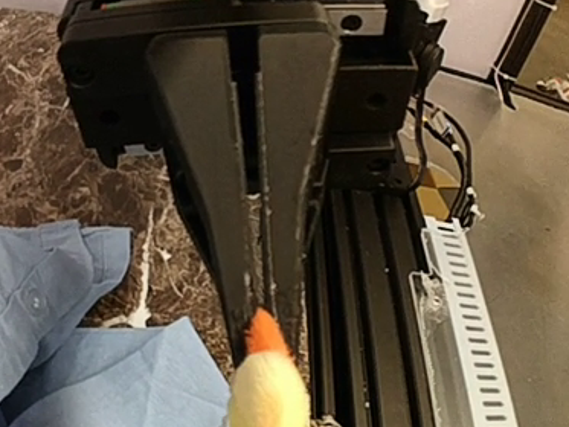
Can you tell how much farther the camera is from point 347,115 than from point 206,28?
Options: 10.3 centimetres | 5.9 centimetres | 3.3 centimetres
3.3 centimetres
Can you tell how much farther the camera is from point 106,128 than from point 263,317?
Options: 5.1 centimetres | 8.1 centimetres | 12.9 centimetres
5.1 centimetres
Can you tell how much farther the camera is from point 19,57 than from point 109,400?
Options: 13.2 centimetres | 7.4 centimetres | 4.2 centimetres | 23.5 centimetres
23.5 centimetres
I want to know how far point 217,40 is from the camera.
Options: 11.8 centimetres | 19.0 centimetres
11.8 centimetres
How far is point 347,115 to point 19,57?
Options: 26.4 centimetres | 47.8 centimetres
47.8 centimetres
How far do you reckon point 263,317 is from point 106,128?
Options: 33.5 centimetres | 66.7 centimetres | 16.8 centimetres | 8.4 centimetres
8.4 centimetres
